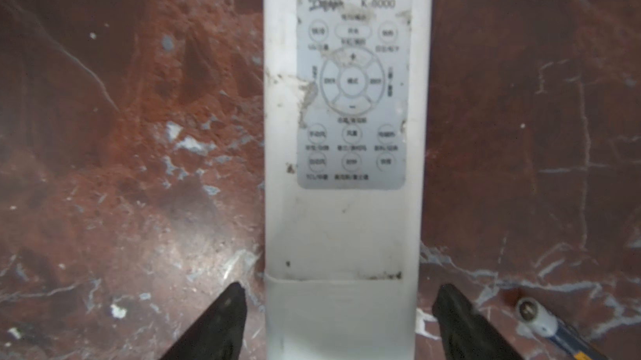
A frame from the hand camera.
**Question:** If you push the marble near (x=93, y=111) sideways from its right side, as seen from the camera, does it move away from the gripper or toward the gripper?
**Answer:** Away from the gripper

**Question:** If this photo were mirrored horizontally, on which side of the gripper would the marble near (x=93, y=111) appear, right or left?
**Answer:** Right

